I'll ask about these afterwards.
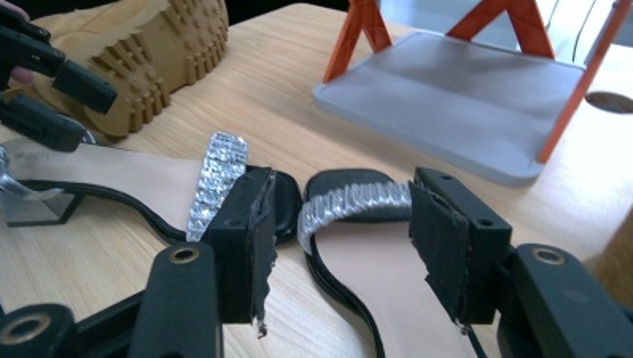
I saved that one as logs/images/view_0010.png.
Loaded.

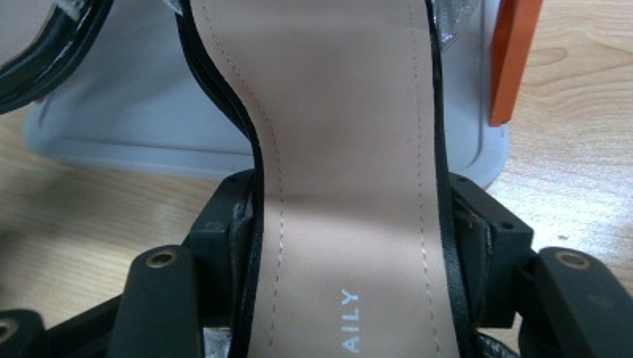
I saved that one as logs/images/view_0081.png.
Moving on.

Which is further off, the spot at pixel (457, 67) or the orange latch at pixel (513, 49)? The spot at pixel (457, 67).
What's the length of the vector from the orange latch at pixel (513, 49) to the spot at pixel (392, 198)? Around 8.1 cm.
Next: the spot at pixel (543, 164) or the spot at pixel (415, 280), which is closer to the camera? The spot at pixel (415, 280).
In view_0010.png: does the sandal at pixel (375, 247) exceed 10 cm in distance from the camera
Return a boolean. True
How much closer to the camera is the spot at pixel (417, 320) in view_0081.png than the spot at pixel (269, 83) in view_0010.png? 36.7 cm.
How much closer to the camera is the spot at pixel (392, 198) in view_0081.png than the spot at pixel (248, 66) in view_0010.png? 39.9 cm.
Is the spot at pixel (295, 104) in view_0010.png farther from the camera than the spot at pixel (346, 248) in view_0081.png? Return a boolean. True
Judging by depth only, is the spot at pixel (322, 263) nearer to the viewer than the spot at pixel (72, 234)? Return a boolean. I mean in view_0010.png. True
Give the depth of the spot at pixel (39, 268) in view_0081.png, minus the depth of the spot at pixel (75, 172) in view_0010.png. -8.1 cm.
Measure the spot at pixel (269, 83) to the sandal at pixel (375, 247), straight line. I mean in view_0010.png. Around 28.2 cm.
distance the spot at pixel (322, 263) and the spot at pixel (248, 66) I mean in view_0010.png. Around 34.5 cm.
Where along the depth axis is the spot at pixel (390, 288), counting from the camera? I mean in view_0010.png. Around 20.6 cm.
